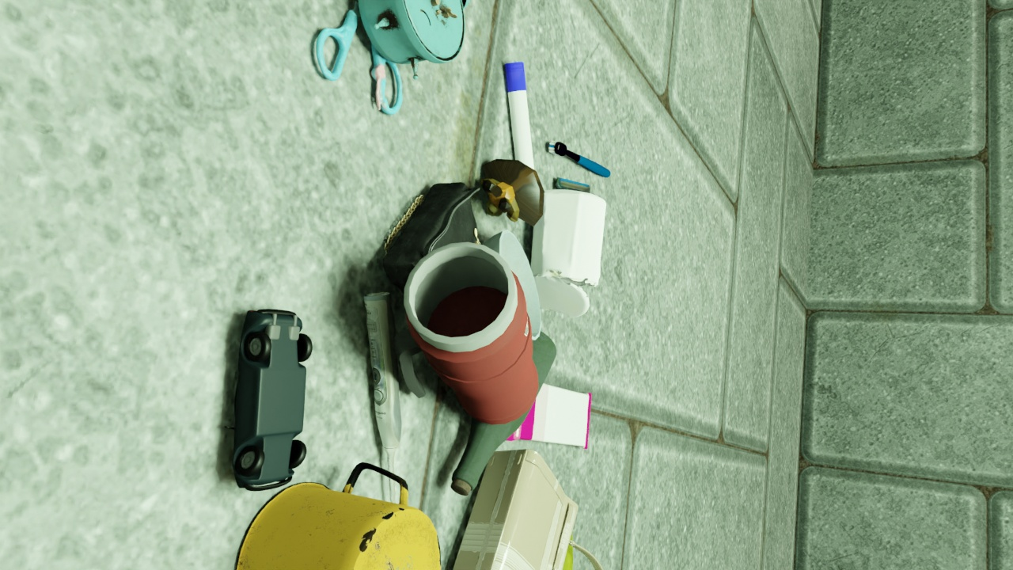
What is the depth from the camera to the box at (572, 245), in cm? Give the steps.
Edge pixels: (571, 189), (560, 314)
True size parallel to the image plane ≈ 13.2 cm
Apparent size = √((571 − 560)² + (314 − 189)²) = 125 px
Focal length ≈ 730 px
Depth = focal length × true size / apparent size = 730 × 13.2 / 125 = 77.1 cm
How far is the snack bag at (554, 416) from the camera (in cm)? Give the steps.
Edge pixels: (506, 439), (588, 447)
True size parallel to the image plane ≈ 9.2 cm
Apparent size = √((588 − 506)² + (447 − 439)²) = 82 px
Depth = focal length × true size / apparent size = 730 × 9.2 / 82 = 81.9 cm
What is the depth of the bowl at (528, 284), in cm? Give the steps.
Edge pixels: (488, 238), (539, 336)
True size parallel to the image plane ≈ 10.4 cm
Apparent size = √((539 − 488)² + (336 − 238)²) = 110 px
Depth = focal length × true size / apparent size = 730 × 10.4 / 110 = 69.0 cm
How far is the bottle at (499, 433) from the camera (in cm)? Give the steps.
Edge pixels: (556, 347), (452, 488)
True size parallel to the image plane ≈ 16.4 cm
Apparent size = √((556 − 452)² + (488 − 347)²) = 175 px
Depth = focal length × true size / apparent size = 730 × 16.4 / 175 = 68.4 cm
